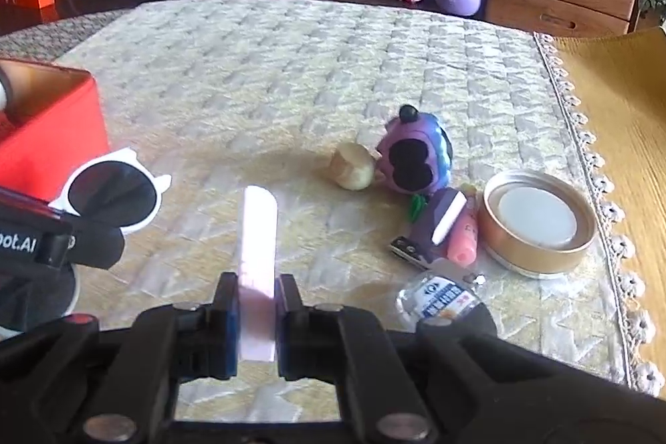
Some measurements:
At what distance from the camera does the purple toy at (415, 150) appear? Somewhere near 28 cm.
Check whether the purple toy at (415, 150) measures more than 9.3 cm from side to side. no
